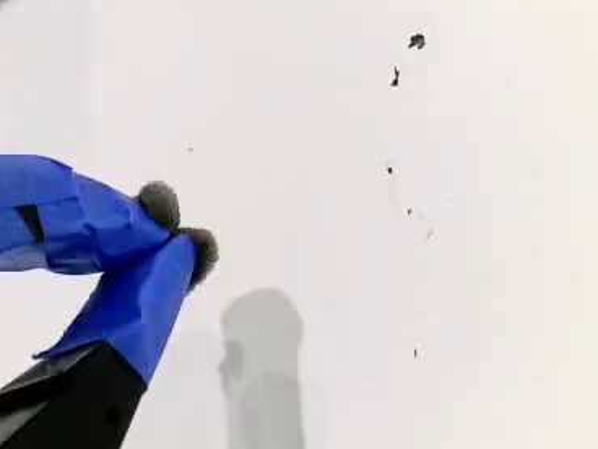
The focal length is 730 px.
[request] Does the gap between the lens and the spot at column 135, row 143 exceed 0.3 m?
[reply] no
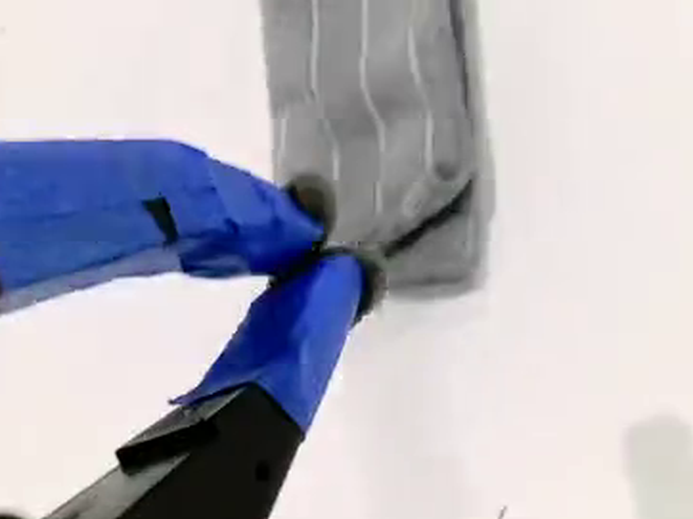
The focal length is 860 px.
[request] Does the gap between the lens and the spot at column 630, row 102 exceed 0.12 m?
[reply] yes
